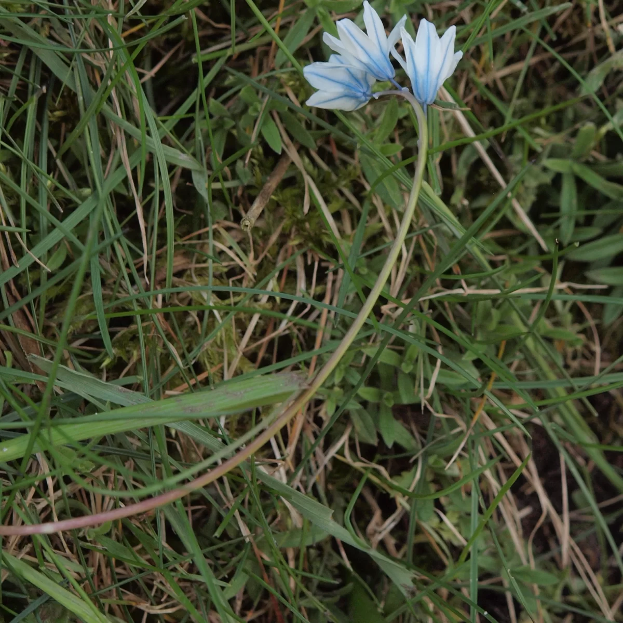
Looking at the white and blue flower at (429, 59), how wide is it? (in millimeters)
13 mm

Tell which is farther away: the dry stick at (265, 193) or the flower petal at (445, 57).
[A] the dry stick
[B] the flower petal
A

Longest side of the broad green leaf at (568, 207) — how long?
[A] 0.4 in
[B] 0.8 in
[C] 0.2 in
B

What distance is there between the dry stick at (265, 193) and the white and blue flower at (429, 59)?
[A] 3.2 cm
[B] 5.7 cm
B

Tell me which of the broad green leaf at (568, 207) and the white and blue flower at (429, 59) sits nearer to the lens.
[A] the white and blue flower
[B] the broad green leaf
A

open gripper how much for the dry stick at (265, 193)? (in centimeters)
0.3 cm

